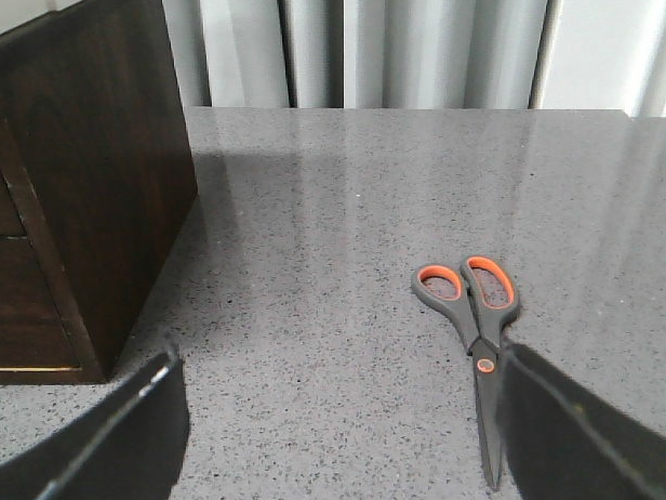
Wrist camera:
Operator: What distance is the point at (175, 26) from the camera at?
A: 70.9 centimeters
B: 324.8 centimeters
C: 151.7 centimeters
Robot: A
Operator: What distance is the point at (505, 143) from the camera at?
A: 39.1 centimeters
B: 63.3 centimeters
Robot: B
Operator: What distance is the point at (601, 434) from the camera at?
A: 7.7 centimeters
B: 3.4 centimeters
C: 11.6 centimeters
D: 5.1 centimeters
Robot: A
Operator: What distance is the point at (348, 494) from the camera at?
A: 28.3 centimeters
B: 45.2 centimeters
Robot: A
Operator: What distance is the point at (465, 485) from the camera at?
A: 5.7 centimeters
B: 16.6 centimeters
C: 9.7 centimeters
D: 28.5 centimeters
Robot: D
Operator: What distance is the point at (478, 261) from the camera at?
A: 20.4 centimeters
B: 43.0 centimeters
C: 90.8 centimeters
D: 9.7 centimeters
Robot: B
Operator: For the log: distance between the point at (244, 283) and the point at (601, 434)?
A: 63.8 centimeters
B: 193.1 centimeters
C: 36.6 centimeters
D: 111.0 centimeters
Robot: C
